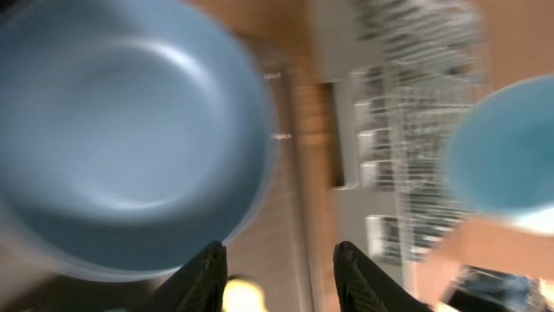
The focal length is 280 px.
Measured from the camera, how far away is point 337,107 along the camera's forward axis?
1.264 ft

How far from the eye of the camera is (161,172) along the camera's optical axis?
0.802 ft

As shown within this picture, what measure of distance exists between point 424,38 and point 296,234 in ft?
1.55

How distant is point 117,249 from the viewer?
0.647 ft

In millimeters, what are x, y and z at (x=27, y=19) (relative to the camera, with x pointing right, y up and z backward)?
(-139, 76, -154)

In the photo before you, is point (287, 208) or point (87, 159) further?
point (287, 208)

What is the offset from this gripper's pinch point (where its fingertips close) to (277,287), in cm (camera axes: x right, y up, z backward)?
(-0.1, -12.0, -23.5)

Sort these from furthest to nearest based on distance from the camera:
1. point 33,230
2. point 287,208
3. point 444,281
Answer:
point 444,281 → point 287,208 → point 33,230

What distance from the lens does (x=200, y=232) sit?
236mm

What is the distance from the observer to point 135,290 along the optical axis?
0.23 m

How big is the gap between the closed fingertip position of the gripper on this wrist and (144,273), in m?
0.14

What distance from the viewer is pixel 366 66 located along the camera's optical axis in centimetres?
34.6

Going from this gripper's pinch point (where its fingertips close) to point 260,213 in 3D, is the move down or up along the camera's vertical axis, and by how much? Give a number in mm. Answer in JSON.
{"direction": "down", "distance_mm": 30}

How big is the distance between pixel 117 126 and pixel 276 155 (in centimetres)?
17.2

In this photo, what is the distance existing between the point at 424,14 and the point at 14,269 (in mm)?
691

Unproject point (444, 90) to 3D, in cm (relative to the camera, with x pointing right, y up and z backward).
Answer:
(39.3, 15.7, -66.3)

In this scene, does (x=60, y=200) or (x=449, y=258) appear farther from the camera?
(x=449, y=258)

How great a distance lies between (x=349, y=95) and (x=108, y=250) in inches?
12.14

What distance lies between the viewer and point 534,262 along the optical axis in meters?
0.74

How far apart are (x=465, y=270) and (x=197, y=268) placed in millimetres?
998

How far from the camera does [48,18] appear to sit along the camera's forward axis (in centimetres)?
16.4

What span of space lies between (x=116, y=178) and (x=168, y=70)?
0.10 metres

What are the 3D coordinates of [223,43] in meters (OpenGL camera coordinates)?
(-0.048, 0.098, -0.243)

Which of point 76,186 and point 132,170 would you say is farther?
point 132,170

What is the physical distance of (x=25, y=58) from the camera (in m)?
0.17

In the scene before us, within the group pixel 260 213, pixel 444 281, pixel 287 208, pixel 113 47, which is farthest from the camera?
pixel 444 281

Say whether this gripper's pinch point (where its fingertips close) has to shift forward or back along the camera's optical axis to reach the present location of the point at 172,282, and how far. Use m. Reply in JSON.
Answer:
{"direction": "back", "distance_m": 0.031}
